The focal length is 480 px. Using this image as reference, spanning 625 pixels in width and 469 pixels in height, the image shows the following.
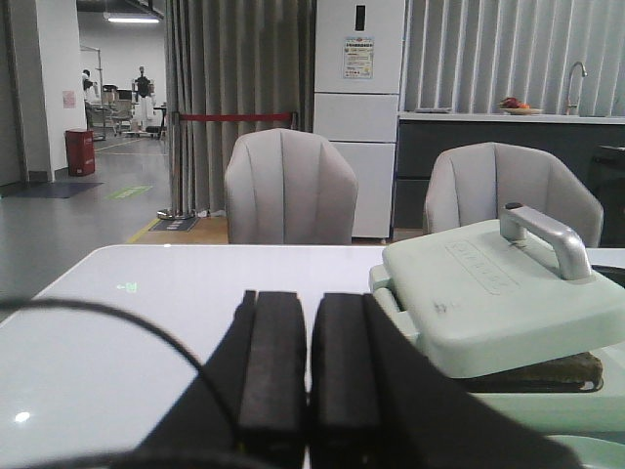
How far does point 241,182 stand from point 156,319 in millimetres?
1070

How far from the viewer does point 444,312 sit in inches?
16.09

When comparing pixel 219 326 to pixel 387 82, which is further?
pixel 387 82

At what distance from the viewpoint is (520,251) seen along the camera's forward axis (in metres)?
0.484

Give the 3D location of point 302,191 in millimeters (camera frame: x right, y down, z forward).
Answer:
(-41, -81, 1774)

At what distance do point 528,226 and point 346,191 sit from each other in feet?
4.151

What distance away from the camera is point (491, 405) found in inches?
14.82

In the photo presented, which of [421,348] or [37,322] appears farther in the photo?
[37,322]

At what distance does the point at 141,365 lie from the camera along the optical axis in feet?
1.647

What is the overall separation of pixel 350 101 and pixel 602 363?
2.920 m

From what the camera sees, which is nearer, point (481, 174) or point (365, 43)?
point (481, 174)

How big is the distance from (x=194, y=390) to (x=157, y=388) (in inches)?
17.05

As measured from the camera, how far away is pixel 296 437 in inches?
2.83

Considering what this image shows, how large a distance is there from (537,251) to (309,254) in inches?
18.03

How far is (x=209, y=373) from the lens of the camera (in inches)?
3.20

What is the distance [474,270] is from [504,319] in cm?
9.7

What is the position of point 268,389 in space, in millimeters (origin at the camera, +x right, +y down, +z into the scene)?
(-8, 29, 80)

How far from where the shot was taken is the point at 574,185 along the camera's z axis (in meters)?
1.324

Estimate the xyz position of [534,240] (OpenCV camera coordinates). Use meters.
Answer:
(0.229, 0.029, 0.498)

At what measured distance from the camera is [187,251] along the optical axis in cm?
86.1

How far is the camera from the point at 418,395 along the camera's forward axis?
7.4 centimetres

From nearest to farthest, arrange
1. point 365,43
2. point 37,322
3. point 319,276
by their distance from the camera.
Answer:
1. point 37,322
2. point 319,276
3. point 365,43

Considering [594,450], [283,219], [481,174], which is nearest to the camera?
[594,450]
